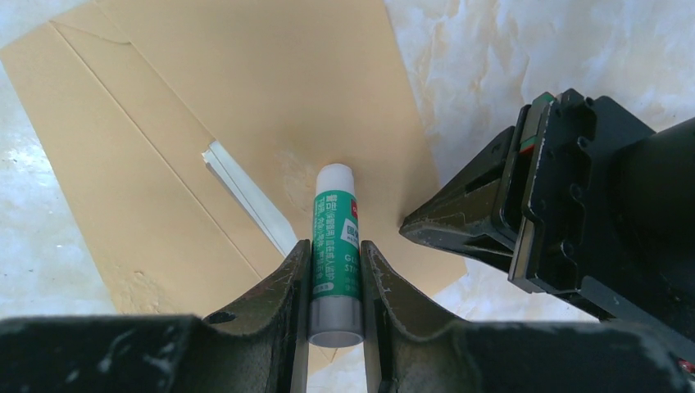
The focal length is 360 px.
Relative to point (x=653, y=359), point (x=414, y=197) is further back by 6.5 inches.
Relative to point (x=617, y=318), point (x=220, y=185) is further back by 2.0 inches.
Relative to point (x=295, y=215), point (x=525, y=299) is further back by 4.4 inches.
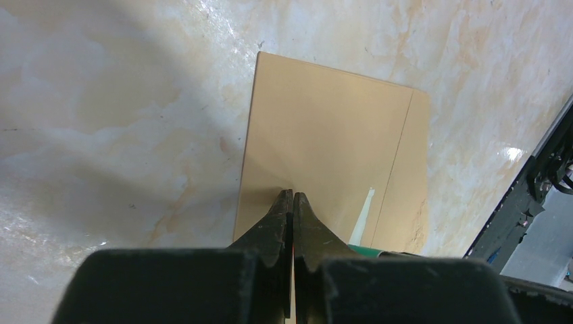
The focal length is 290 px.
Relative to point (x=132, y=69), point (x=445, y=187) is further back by 5.9 inches.
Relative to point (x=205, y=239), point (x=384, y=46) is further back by 1.0 inches.
